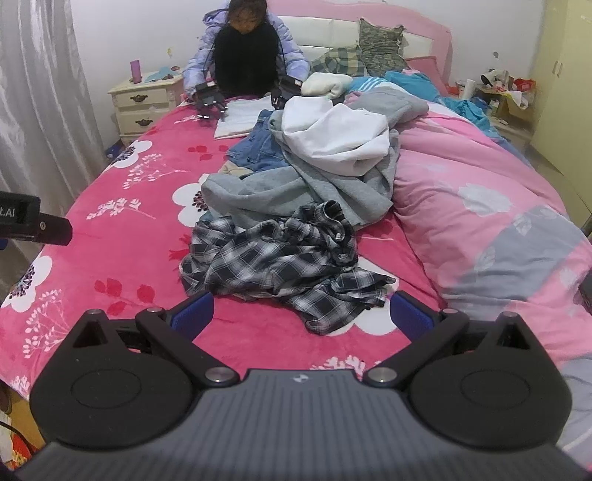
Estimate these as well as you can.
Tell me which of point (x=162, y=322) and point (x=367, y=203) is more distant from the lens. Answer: point (x=367, y=203)
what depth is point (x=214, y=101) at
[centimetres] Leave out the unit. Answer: 96.4
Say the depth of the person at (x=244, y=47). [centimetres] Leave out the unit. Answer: 97.8
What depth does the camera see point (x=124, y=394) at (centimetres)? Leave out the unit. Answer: 4.5
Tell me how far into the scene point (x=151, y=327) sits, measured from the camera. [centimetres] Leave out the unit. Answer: 7.6
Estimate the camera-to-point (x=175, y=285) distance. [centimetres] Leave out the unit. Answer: 53.3
